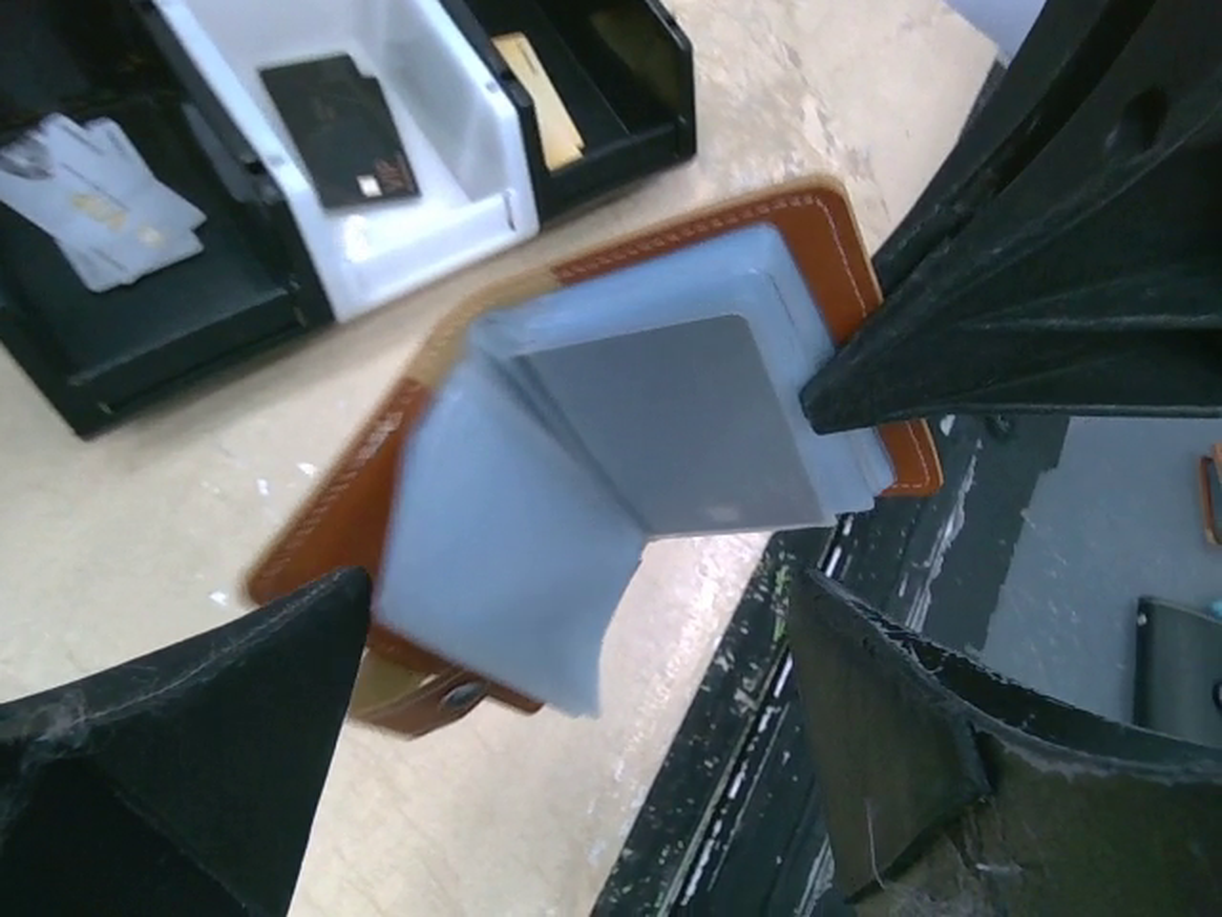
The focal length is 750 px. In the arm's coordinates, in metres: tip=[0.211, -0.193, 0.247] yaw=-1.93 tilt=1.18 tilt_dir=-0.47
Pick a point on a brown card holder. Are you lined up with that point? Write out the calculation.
Brown card holder: pixel (409, 692)
Going straight down, the gripper lands at: (548, 610)
Error right in the image ≈ -0.030 m
Error up in the image ≈ -0.019 m
Image right, in the arm's axes = (cos(yaw), sin(yaw)) = (cos(-1.93), sin(-1.93)) = (-0.352, -0.936)
Image up, in the arm's axes = (-sin(yaw), cos(yaw)) = (0.936, -0.352)
Move = error right × image right + error up × image up = -0.030 × (-0.352, -0.936) + (-0.019) × (0.936, -0.352) = (-0.007, 0.035) m
Goal = tip + move = (0.211, -0.193) + (-0.007, 0.035) = (0.204, -0.158) m
Distance to move = √((-0.007)² + 0.035²) = 0.036 m
Lined up (within 0.02 m)? 0.036 ≥ 0.02, so no
